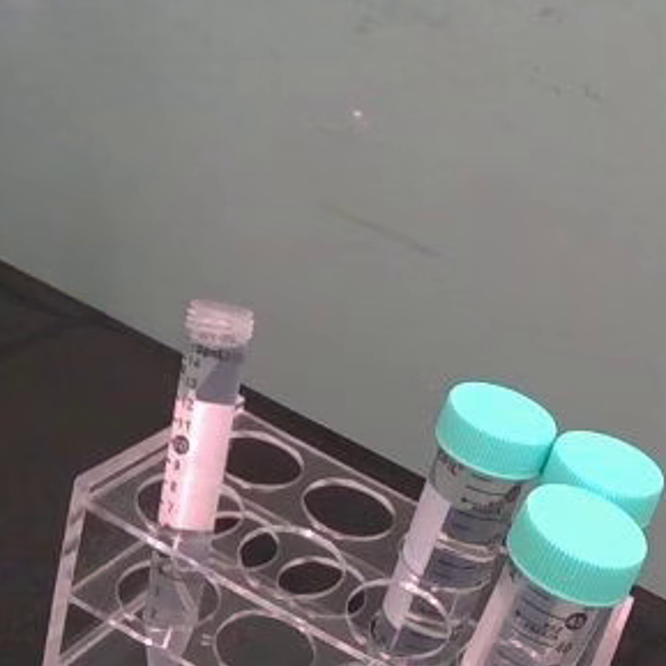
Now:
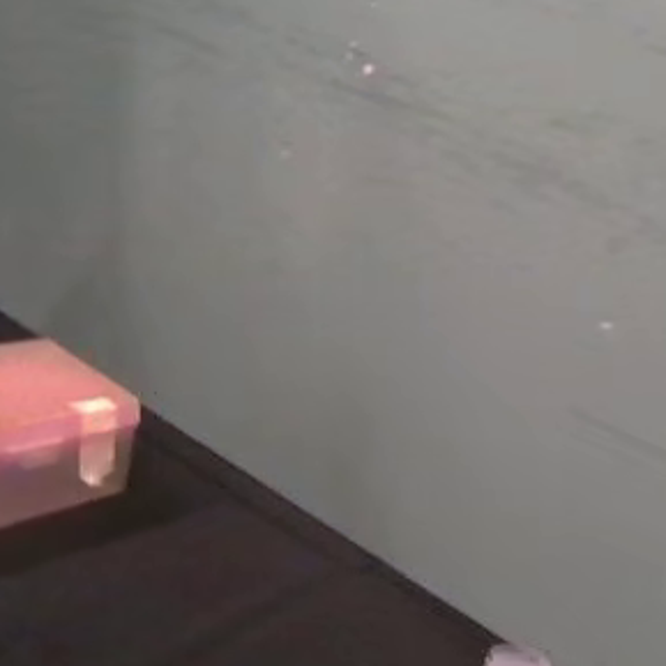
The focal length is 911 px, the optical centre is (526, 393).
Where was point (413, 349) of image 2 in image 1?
[154, 143]
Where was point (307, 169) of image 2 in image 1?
out of view
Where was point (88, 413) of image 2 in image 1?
out of view
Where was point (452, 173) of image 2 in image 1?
out of view
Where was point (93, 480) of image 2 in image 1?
out of view
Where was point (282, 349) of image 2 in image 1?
[2, 147]
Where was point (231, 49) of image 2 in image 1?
out of view
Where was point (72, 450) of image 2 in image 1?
out of view
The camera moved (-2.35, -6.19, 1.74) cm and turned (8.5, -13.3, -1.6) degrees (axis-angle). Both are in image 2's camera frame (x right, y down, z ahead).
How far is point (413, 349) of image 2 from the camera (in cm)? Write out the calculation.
Same point in image 1: (154, 143)
Lens distortion: small
Corrected for the turn = (154, 143) rotated by (-8.5, 13.3, 1.6) degrees = (395, 288)
Parallax in y = 288 - 349 = -61 px
Pixels from centre = 288 - 393 = -105 px
Depth = (focal length * move down - pixels from centre * move ahead) / parallax = (911 * (-6.19) - (-105) * 1.74) / (-61) = (-5639.09 - (-182.7)) / (-61) = -5456.39 / (-61) = 89.4 cm
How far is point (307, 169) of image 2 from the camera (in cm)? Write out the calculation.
Same point in image 1: out of view, so can't triangulate
Estimated depth ≈ 90.6 cm
